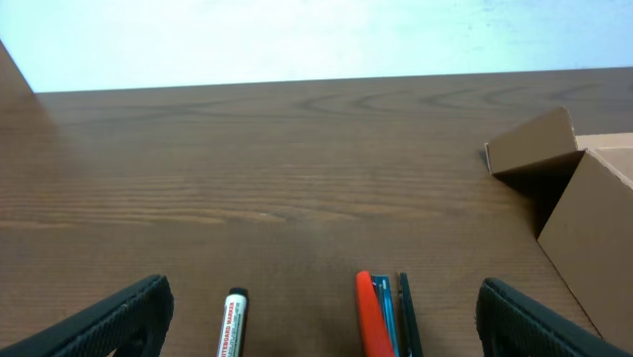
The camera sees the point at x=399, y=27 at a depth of 52.8cm.
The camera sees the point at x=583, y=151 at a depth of 23.4cm.
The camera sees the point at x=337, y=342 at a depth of 23.2cm.
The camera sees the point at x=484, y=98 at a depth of 50.5cm.
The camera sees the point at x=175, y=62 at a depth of 57.6cm.
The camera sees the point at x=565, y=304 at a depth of 24.3cm.
